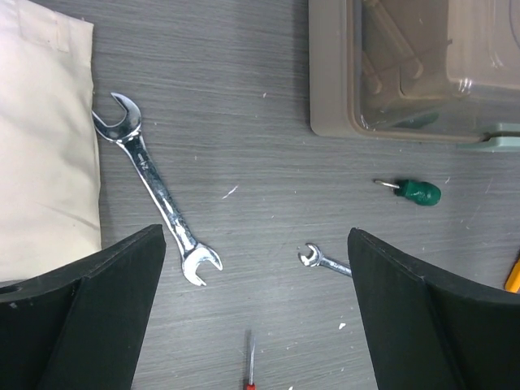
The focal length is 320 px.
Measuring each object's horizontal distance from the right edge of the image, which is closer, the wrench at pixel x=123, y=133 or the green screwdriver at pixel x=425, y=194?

the green screwdriver

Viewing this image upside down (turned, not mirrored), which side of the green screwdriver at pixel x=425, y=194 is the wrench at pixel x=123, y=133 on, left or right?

right

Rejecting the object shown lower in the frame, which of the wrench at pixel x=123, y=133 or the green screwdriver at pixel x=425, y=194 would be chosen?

the wrench

